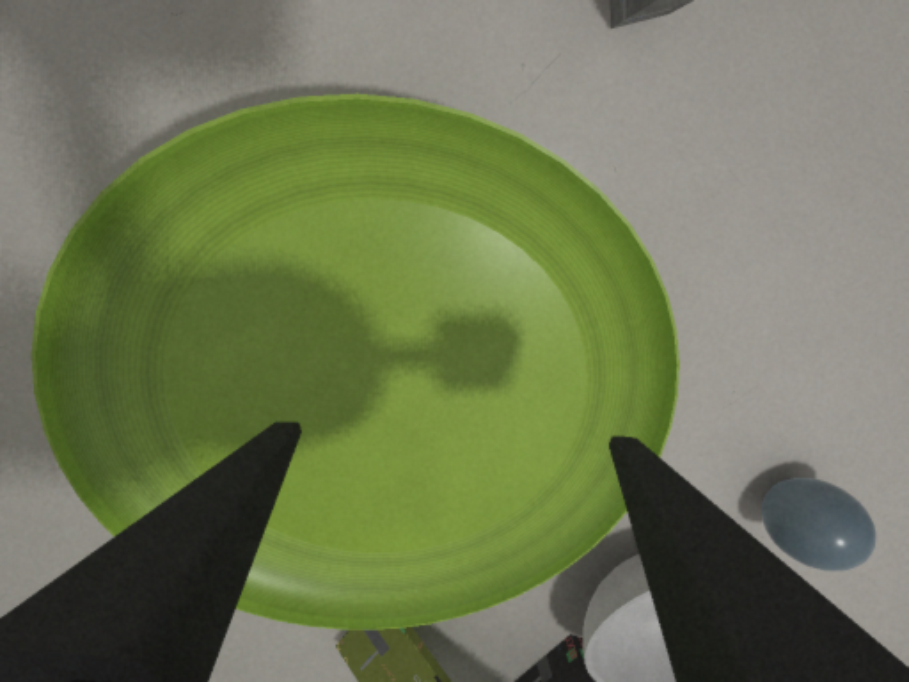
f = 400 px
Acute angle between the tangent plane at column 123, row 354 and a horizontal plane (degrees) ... 26°
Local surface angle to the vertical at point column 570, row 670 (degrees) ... 1°
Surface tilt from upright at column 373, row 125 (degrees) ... 48°
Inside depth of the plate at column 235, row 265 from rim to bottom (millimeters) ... 19 millimeters
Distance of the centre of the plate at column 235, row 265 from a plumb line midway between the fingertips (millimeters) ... 34 millimeters
